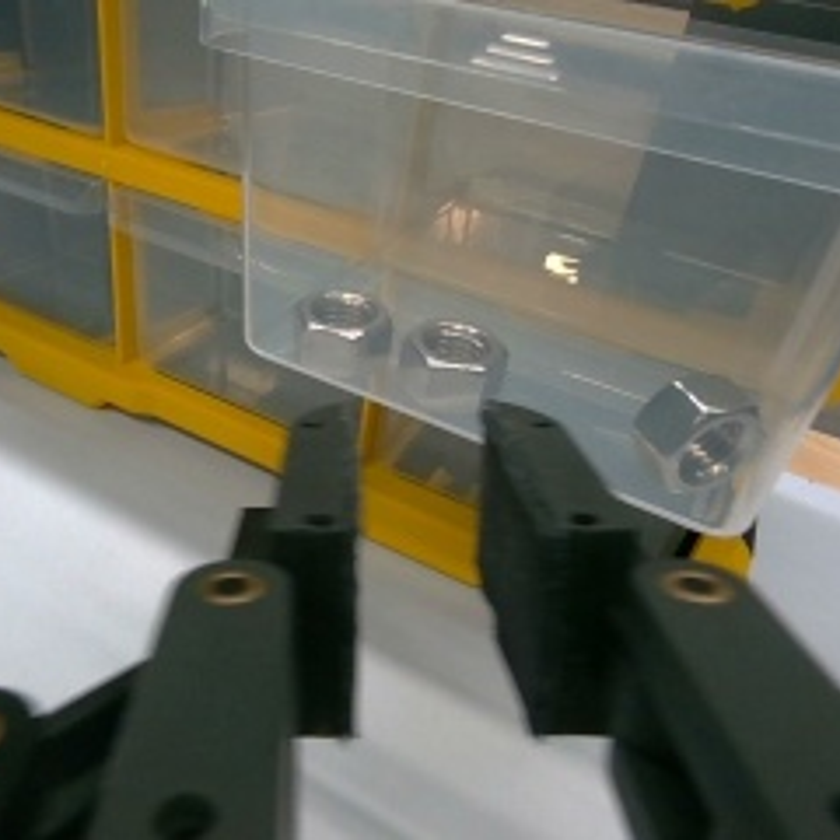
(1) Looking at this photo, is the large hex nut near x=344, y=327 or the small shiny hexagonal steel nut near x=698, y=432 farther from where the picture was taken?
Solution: the large hex nut
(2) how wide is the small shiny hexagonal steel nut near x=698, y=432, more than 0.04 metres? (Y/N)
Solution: N
